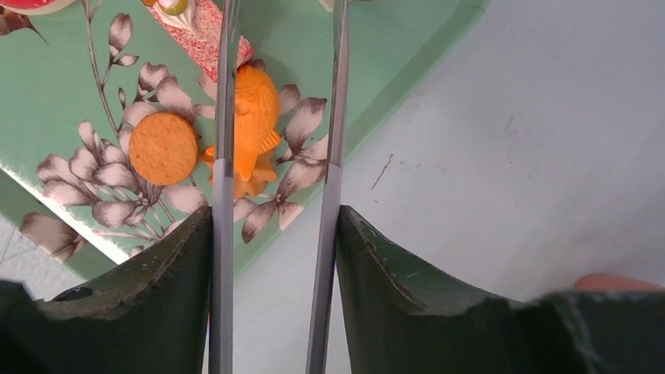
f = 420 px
Suppose the photo fades out column by column, beginning on the left. Is the pink block at pixel (198, 42) gone before the middle of the picture?
=> yes
If the pink block at pixel (198, 42) were shoved to the right across the picture, would it head toward the edge or the middle?
=> the middle
